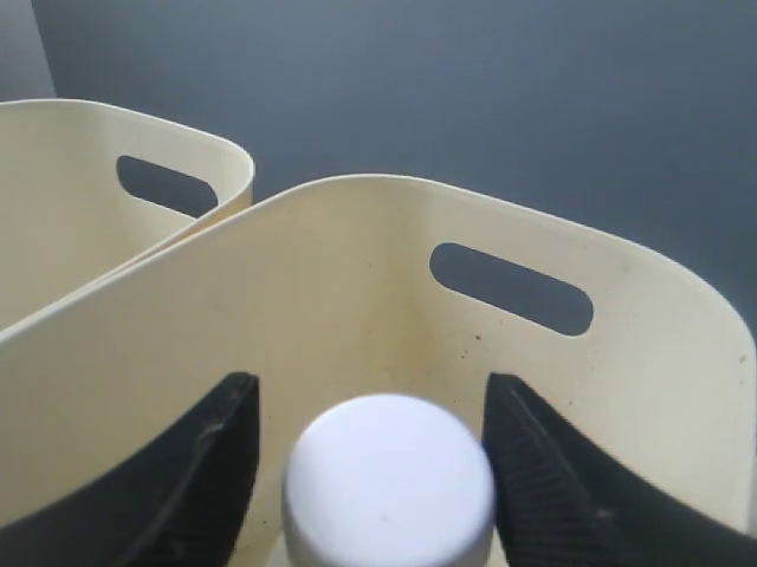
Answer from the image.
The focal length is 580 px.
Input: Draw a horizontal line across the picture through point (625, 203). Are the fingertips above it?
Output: No.
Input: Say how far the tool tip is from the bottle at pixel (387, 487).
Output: 18 millimetres.
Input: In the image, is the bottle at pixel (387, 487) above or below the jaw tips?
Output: Below.
